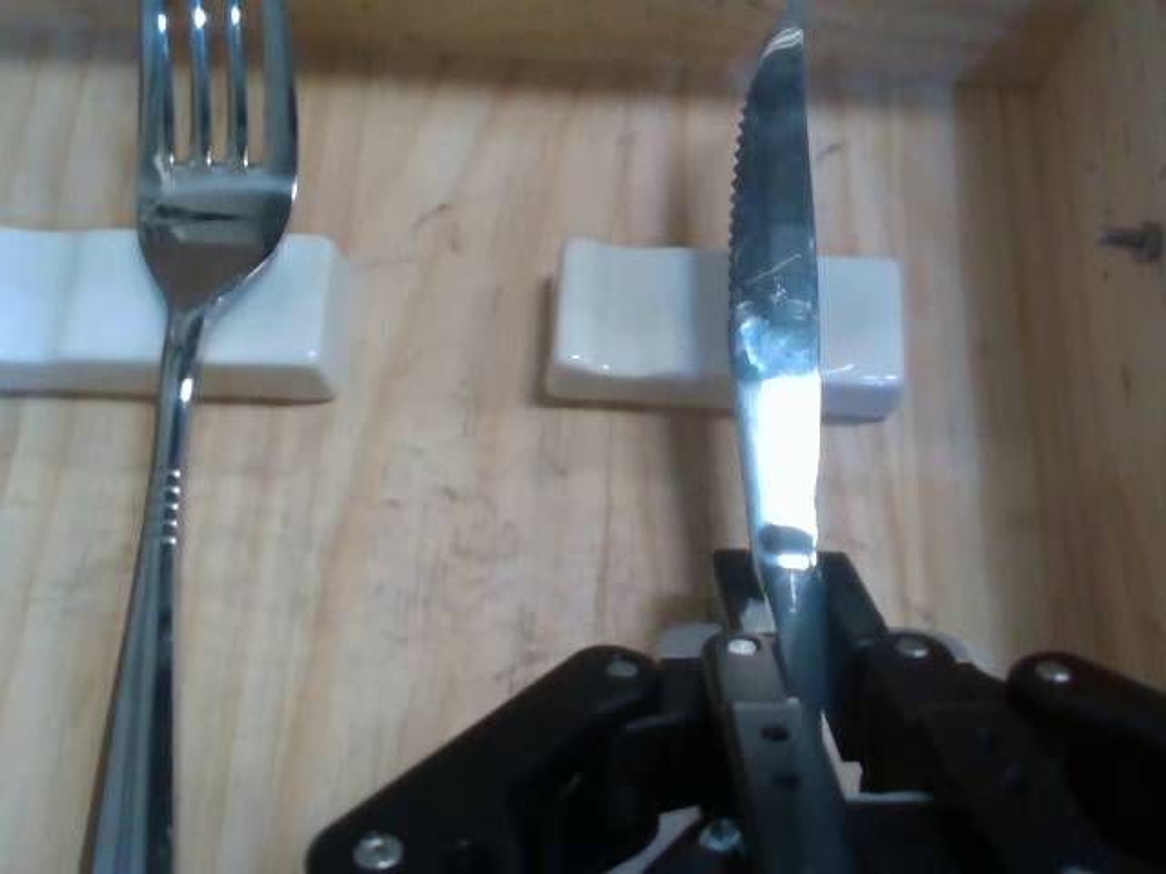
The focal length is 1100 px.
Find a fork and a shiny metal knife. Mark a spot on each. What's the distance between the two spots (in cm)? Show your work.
Fork: pixel (212, 217), depth ≈ 22.8 cm
Shiny metal knife: pixel (771, 241), depth ≈ 18.9 cm
Difference across the image ≈ 10.9 cm
Depth difference = 22.8 − 18.9 = 3.9 cm
Total distance = √(difference across the image² + depth difference²) = √(10.9² + 3.9²) = 11.6 cm
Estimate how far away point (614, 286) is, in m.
0.232
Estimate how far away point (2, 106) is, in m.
0.263
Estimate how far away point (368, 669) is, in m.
0.217
